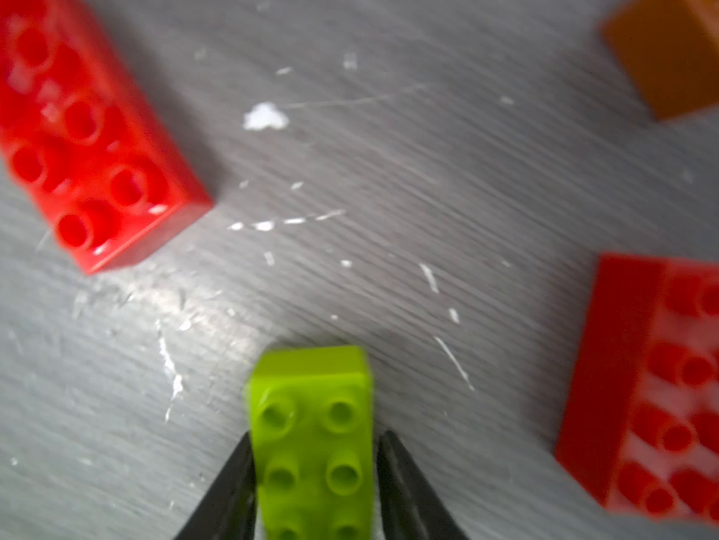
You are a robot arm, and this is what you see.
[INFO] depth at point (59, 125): 64 millimeters
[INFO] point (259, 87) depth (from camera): 81 millimeters
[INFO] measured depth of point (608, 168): 93 millimeters
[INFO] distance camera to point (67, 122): 62 millimeters
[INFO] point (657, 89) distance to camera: 87 millimeters
